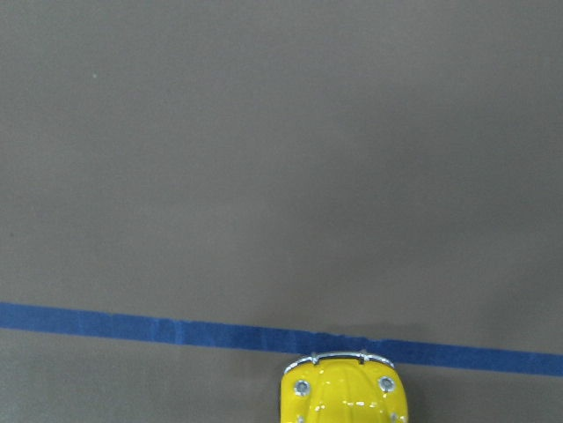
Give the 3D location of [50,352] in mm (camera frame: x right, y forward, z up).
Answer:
(-89, 158, -54)

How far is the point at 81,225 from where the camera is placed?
154 millimetres

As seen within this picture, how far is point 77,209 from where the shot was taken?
15.3cm

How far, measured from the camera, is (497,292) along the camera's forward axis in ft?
0.573

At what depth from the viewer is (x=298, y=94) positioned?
0.157 metres

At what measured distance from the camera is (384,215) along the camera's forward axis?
16.6 cm

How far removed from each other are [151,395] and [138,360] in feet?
0.050

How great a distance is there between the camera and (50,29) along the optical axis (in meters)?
0.145

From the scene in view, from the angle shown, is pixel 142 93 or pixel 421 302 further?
pixel 421 302

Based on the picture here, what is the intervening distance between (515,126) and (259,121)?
0.105m

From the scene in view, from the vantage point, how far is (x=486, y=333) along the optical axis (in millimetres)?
176

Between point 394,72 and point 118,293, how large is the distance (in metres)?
0.137

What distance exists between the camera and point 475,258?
172 millimetres

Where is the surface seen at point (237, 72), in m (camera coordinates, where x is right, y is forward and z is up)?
(-0.017, 0.154, 0.053)

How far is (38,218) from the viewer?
15.2 centimetres

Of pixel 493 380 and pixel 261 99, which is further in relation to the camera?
pixel 493 380

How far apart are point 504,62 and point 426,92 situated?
0.114 feet

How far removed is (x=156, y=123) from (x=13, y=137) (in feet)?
0.168

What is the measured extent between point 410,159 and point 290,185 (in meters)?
0.050

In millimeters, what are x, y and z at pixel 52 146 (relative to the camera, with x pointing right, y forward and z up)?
(-84, 150, 24)
